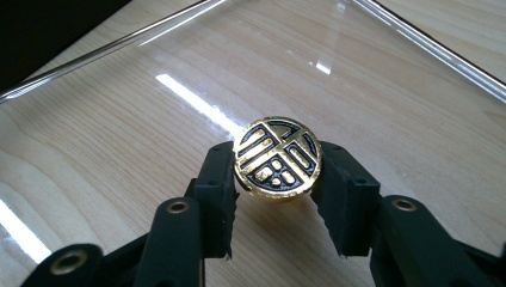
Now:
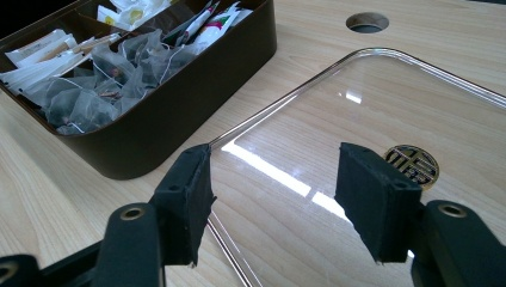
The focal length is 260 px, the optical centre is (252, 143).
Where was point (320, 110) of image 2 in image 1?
[206, 60]
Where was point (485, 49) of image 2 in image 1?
out of view
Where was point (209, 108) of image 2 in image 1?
[42, 46]
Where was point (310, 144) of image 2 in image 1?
[177, 110]
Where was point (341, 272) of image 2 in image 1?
out of view
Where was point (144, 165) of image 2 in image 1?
out of view
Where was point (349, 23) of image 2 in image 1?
out of view
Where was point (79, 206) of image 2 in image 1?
out of view
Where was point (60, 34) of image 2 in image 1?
out of view
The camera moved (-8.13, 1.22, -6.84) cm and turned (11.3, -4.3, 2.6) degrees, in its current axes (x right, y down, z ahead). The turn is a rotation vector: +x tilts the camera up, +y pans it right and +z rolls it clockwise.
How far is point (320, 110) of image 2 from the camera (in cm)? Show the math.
In image 1: (206, 60)
Lens distortion: small
With the camera's turn undone = (206, 60) rotated by (-11.3, 4.3, -2.6) degrees = (225, 116)
Disparity in x = 225 − 320 = -95 px
Pixels from centre = 225 − 252 = -27 px
Depth = (focal length × move right − pixels from centre × move ahead) / disparity = (260 × (-8.13) − (-27) × (-6.84)) / (-95) = (-2113.8 − 184.68) / (-95) = -2298.48 / (-95) = 24.2 cm
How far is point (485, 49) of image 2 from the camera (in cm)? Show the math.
In image 1: out of view, so can't triangulate
Depth by eye ≈ 25.7 cm
